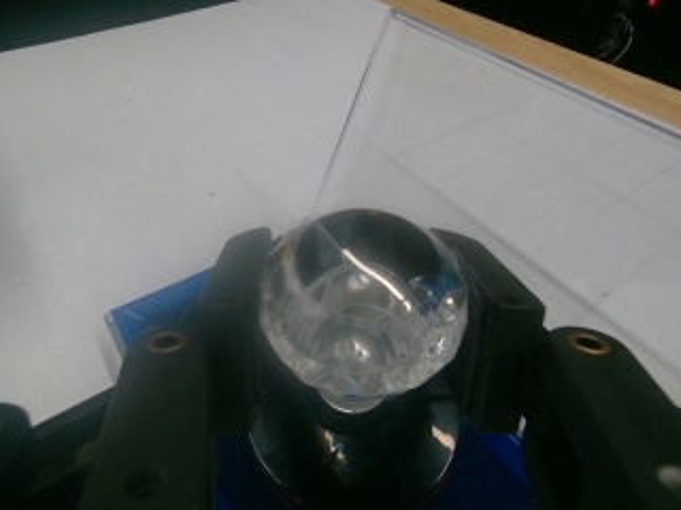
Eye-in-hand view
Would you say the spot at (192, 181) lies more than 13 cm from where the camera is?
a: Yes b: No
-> a
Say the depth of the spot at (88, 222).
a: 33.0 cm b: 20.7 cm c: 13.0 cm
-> b
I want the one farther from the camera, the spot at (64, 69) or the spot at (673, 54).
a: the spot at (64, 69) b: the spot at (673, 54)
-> b
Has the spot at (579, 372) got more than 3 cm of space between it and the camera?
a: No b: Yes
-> b
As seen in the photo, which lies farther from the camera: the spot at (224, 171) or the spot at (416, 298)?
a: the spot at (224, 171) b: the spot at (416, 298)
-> a
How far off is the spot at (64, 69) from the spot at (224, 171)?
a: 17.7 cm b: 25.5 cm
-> a
